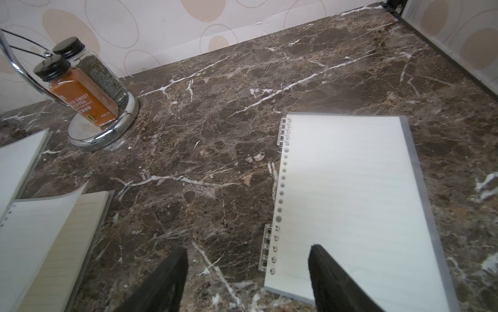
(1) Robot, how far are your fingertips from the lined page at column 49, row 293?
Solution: about 296 millimetres
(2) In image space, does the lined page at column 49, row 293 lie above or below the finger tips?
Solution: below
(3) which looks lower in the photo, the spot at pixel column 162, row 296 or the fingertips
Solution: the spot at pixel column 162, row 296
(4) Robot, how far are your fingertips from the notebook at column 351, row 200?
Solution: about 150 millimetres
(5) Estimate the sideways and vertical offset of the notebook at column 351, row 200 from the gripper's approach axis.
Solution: right by 114 millimetres, down by 40 millimetres
